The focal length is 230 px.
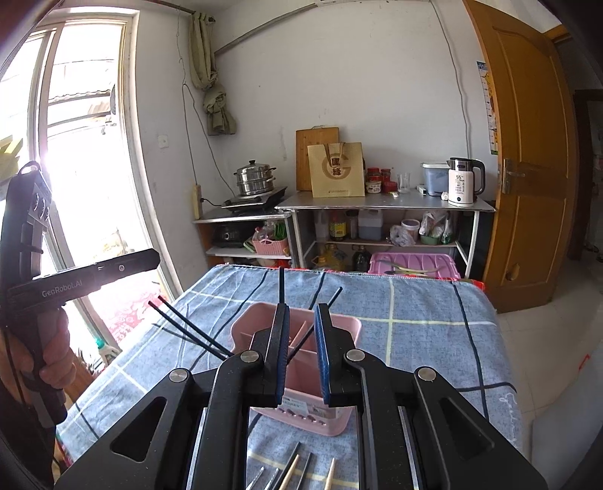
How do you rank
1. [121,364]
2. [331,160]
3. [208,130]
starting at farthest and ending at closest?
[208,130] > [331,160] > [121,364]

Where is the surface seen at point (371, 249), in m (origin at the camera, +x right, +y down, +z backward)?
(0.497, -0.024, -1.552)

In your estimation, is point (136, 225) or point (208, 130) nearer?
point (136, 225)

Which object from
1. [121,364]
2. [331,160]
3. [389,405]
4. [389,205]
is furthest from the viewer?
[331,160]

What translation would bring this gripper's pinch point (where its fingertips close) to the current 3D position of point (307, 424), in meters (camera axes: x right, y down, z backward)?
(0.009, 0.186, -0.113)

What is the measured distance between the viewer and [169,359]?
1.237 feet

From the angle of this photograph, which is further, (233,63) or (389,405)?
(233,63)

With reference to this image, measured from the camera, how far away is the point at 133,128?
3.198ft

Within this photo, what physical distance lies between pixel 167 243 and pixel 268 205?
2.255ft

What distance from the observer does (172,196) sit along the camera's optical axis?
1.292 m

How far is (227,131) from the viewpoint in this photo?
5.084 feet

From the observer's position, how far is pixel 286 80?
4.281 ft

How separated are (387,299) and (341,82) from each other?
1.433 m

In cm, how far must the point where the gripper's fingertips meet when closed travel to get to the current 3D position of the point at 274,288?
44.4

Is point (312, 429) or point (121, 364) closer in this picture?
point (312, 429)

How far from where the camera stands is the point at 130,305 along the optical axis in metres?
1.750

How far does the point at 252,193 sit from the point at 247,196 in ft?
0.163

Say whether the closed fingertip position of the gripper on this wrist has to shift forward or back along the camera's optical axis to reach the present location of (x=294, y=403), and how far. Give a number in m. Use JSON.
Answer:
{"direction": "forward", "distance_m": 0.090}

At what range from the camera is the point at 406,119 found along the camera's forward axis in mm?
1184

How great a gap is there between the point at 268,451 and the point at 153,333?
1.274ft

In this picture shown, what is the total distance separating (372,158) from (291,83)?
785 millimetres

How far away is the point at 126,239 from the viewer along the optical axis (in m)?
3.094

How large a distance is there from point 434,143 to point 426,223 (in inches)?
20.89

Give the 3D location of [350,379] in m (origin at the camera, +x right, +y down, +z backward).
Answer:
(0.017, 0.043, -0.069)

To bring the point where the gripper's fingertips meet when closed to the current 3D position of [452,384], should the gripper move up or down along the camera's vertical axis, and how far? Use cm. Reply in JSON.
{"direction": "down", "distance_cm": 16.0}

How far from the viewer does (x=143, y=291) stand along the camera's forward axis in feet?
6.397

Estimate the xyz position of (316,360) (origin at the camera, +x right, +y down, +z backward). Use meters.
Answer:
(0.019, 0.118, -0.237)
